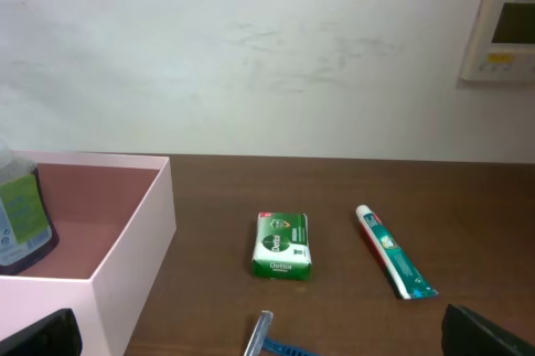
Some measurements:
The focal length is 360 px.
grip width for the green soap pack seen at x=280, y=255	53 mm.
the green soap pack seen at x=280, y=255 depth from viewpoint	346 mm.
